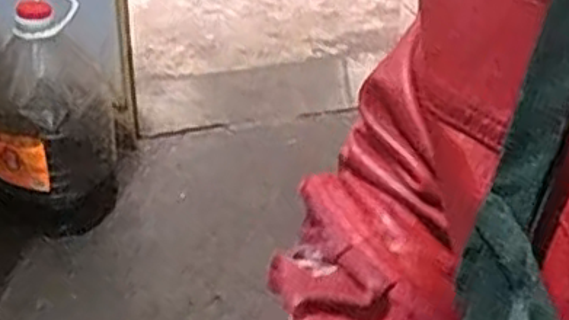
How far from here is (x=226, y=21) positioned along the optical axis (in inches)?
114.09

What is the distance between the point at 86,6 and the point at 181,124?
19.99 inches

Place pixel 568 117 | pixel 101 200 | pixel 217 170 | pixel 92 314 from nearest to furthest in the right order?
1. pixel 568 117
2. pixel 92 314
3. pixel 101 200
4. pixel 217 170

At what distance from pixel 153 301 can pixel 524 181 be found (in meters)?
1.579

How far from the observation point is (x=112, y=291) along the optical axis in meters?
1.782

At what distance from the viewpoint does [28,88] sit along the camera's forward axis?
174.6 centimetres

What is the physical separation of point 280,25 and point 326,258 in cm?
259.2

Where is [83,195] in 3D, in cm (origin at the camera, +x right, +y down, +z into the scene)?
(-44.1, 7.8, 189.9)

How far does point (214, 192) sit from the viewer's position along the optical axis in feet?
6.896

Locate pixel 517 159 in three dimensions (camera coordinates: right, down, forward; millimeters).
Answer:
(67, 0, 246)

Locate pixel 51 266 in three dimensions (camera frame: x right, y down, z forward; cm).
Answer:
(-49.0, 22.5, 182.3)

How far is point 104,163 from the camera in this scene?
1.937 meters

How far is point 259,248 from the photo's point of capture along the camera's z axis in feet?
6.341

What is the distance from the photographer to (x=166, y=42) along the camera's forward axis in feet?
8.893

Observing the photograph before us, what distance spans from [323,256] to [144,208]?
1.684 m

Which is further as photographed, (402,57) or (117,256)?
(117,256)

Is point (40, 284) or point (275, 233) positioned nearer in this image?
point (40, 284)

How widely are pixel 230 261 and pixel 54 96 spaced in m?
0.510

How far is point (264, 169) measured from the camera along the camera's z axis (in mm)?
2209

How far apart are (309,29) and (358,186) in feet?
8.294

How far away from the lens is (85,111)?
5.984 ft

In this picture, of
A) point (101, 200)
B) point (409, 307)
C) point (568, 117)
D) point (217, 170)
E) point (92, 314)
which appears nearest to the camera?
point (568, 117)

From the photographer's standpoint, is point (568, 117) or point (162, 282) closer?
point (568, 117)
